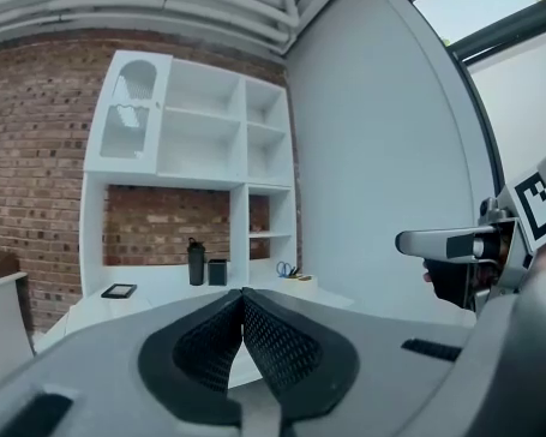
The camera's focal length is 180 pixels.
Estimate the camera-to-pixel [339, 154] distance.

111.7 cm

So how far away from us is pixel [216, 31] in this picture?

96.5 cm

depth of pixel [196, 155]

91.4 cm

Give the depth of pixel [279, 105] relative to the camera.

101.6 cm

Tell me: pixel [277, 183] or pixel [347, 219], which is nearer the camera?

pixel [277, 183]

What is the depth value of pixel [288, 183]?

96.3 cm

